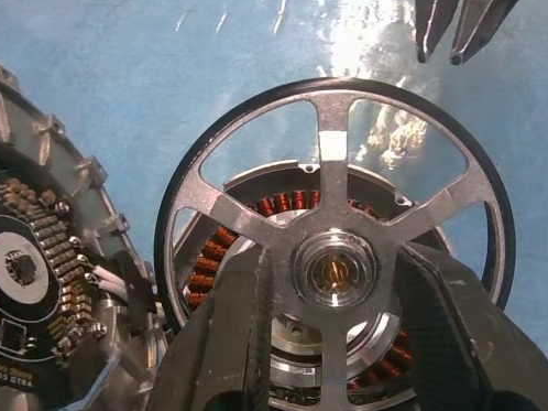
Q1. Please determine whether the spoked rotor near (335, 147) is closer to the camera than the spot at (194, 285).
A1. Yes

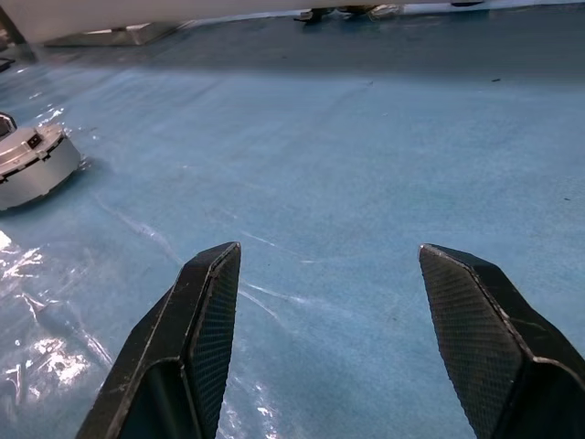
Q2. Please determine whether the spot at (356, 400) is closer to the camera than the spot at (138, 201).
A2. Yes

